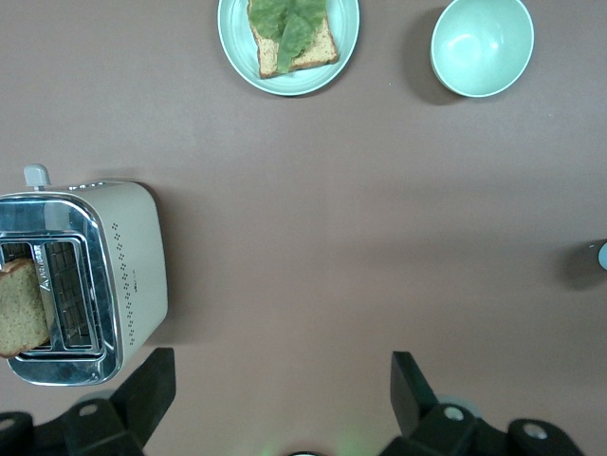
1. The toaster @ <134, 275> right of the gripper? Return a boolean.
false
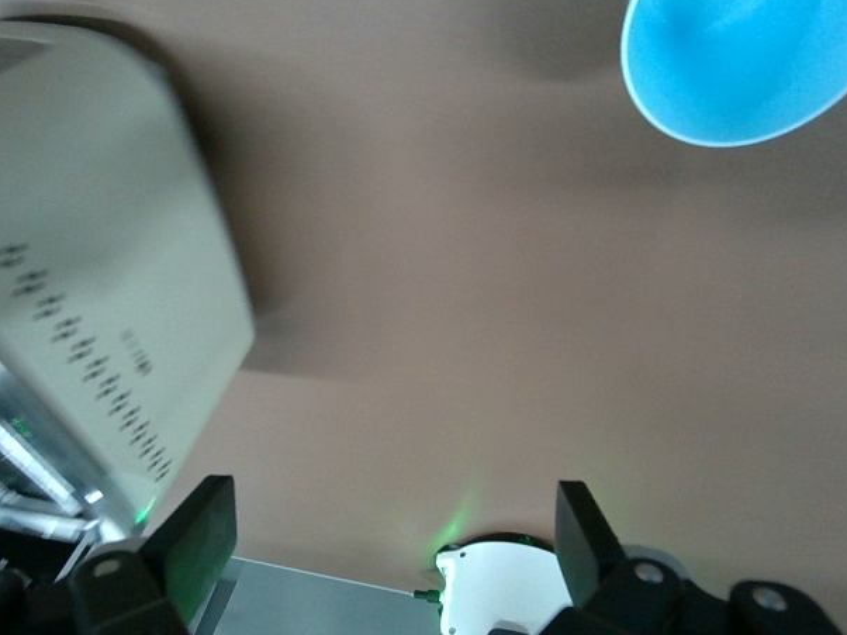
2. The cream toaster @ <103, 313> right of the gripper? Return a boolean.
false
